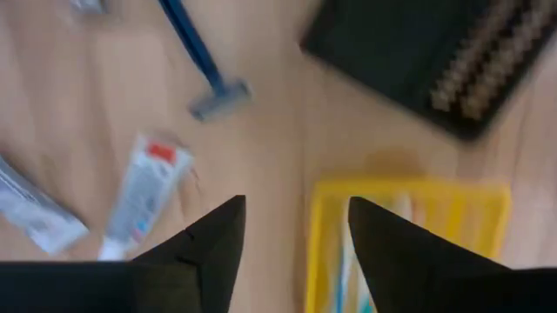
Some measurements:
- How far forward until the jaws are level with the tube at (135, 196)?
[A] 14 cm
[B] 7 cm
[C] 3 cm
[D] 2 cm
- B
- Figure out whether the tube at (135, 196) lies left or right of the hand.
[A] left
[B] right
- A
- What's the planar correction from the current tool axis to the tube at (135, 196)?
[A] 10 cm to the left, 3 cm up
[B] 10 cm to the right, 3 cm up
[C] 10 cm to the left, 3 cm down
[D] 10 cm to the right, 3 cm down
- C
